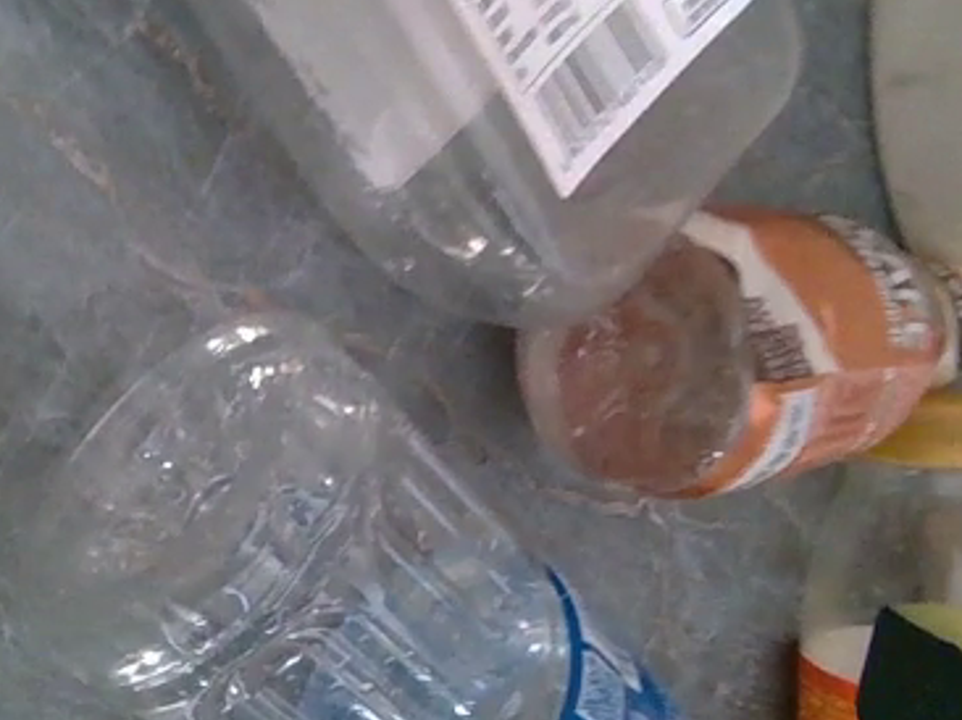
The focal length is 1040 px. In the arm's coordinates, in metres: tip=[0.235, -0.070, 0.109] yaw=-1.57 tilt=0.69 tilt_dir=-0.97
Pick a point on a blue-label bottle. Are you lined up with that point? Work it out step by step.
Blue-label bottle: at (403, 674)
Where the gripper would land if it went straight down: (26, 444)
Gap right in the image ≈ 0.045 m
Gap up in the image ≈ -0.034 m
Image right, in the arm's axes = (cos(yaw), sin(yaw)) = (cos(-1.57), sin(-1.57)) = (0.001, -1.000)
Image up, in the arm's axes = (-sin(yaw), cos(yaw)) = (1.000, 0.001)
Move = gap right · image right + gap up · image up = 0.045 · (0.001, -1.000) + (-0.034) · (1.000, 0.001) = (-0.034, -0.045) m
Target = tip + move = (0.235, -0.070) + (-0.034, -0.045) = (0.201, -0.115) m
Length of the move = √((-0.034)² + (-0.045)²) = 0.056 m
Lined up (within 0.02 m)? 0.056 ≥ 0.02, so no
